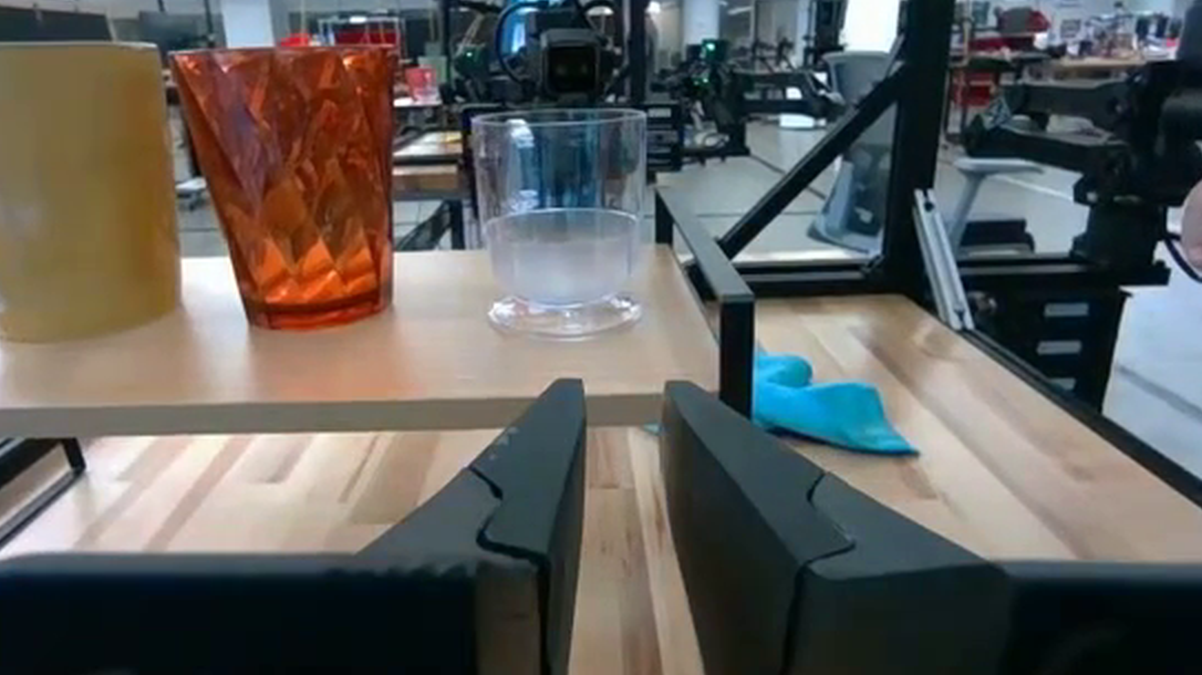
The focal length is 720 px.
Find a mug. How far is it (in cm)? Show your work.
Location: (47, 187)
Opposite edges: (18, 43), (18, 341)
Span in pixels = 341 − 43 = 298 px
Real span ≈ 12.0 cm
Distance = focal length × real span ÷ span in pixels = 720 × 12.0 ÷ 298 = 29.0 cm
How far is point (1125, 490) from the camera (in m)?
0.421
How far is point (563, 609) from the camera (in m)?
0.065
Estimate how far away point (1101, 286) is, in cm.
76.1
